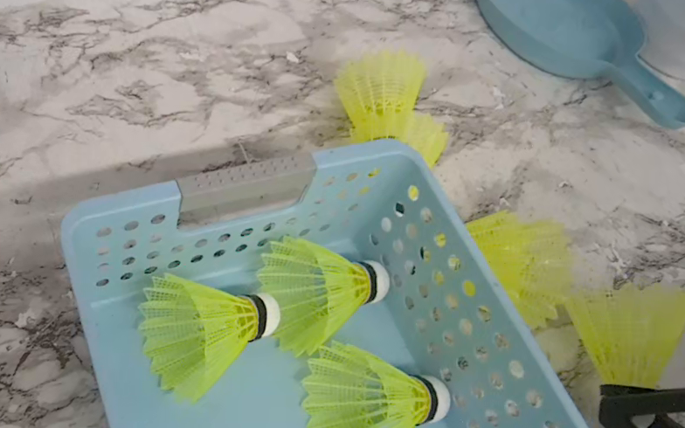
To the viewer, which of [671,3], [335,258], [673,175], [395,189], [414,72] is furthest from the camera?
[671,3]

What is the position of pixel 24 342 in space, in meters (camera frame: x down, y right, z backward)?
(0.068, -0.176, -0.294)

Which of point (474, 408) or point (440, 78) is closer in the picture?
point (474, 408)

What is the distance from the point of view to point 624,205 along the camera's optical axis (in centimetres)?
53.6

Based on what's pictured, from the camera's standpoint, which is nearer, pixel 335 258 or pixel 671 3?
pixel 335 258

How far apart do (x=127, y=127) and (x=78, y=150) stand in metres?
0.040

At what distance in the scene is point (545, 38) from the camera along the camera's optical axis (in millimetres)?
611

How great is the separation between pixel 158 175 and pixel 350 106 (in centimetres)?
15.2

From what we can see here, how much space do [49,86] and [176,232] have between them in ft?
0.579

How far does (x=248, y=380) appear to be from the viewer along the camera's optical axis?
13.22 inches

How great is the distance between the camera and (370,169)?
1.164 ft

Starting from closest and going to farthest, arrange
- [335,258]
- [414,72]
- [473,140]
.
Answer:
[335,258] < [414,72] < [473,140]

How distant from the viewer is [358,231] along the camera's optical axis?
1.308ft

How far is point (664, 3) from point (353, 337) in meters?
0.425

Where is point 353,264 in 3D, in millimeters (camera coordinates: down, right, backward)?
(29, 3, -369)

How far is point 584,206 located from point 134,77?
1.152ft

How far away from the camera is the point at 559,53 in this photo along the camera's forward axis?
1.879 ft

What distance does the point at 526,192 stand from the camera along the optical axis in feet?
1.661

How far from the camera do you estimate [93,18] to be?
0.439 meters

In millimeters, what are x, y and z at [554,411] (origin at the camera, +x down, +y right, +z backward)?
(90, 95, -319)

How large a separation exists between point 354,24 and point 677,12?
27.1 cm

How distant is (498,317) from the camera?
335mm

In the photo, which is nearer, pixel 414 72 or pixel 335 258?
pixel 335 258
